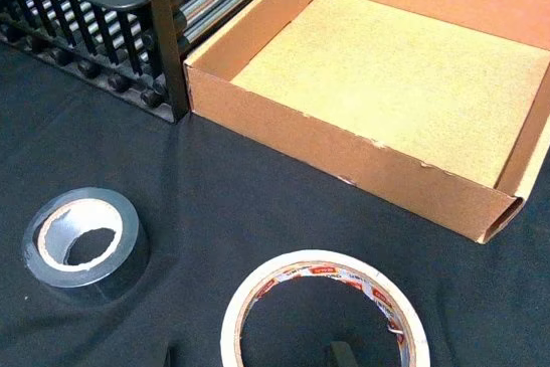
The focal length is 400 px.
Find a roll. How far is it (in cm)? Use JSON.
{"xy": [77, 213], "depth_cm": 21.3}
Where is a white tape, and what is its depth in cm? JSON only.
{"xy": [337, 266], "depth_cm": 19.6}
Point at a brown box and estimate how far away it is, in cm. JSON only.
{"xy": [410, 93], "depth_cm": 27.3}
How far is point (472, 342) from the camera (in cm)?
18.0
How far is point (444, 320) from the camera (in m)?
0.186
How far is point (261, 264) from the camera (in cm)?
19.9
